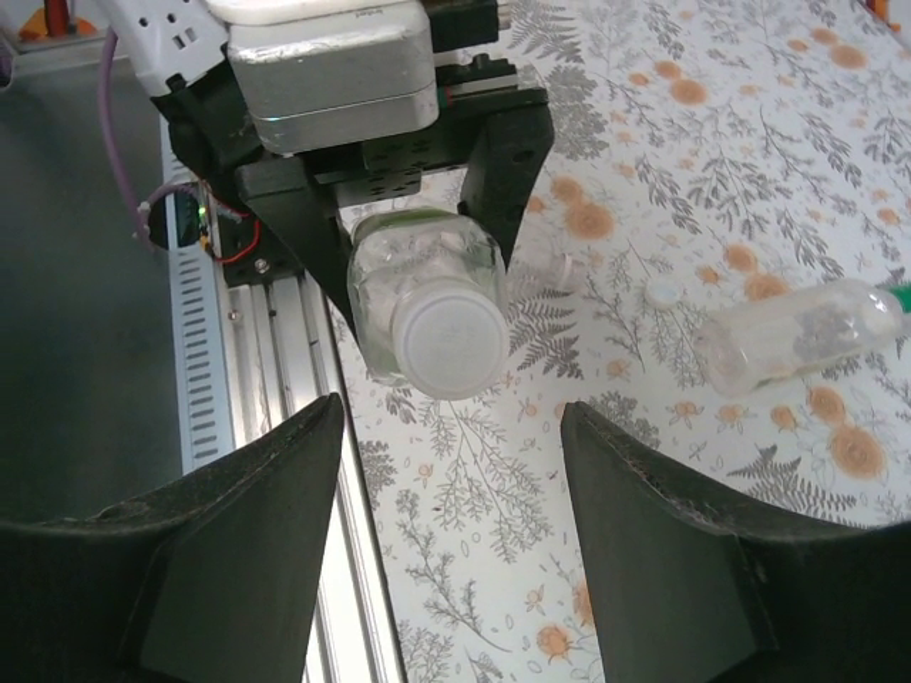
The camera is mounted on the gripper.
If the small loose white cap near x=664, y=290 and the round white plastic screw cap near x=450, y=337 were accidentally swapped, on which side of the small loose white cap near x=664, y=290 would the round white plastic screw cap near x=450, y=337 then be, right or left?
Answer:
Right.
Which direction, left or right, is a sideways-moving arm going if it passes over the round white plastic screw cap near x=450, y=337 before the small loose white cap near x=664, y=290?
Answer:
Right.
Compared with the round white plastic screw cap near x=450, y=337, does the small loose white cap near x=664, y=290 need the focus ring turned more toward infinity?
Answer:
Yes.
